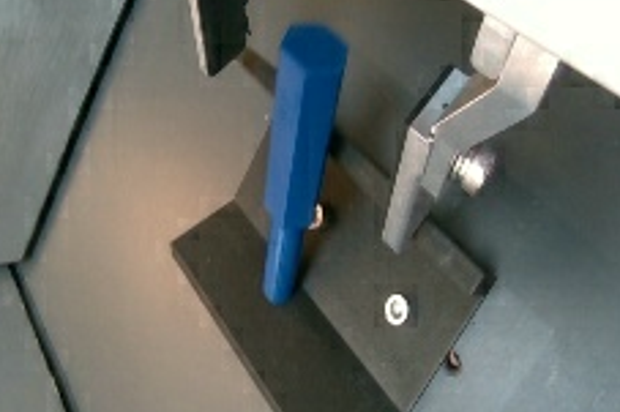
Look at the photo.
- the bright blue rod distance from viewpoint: 14.5 centimetres.
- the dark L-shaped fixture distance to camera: 19.4 centimetres.
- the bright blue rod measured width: 1.9 centimetres.
